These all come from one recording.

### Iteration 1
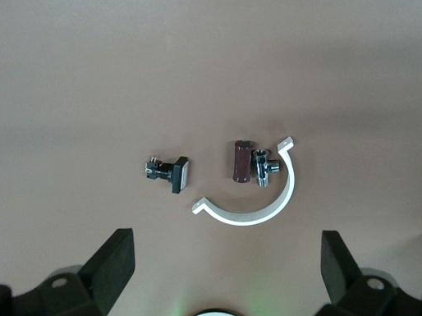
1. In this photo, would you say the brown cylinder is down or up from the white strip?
up
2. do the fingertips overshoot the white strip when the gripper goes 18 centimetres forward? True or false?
False.

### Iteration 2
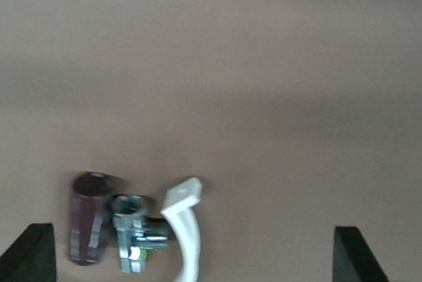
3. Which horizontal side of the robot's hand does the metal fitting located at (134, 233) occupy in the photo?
left
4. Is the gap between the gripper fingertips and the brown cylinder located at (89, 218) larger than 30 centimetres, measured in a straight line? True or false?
False.
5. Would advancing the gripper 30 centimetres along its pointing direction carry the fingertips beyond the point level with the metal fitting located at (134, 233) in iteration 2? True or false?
True.
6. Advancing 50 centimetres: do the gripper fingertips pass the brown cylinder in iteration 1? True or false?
True.
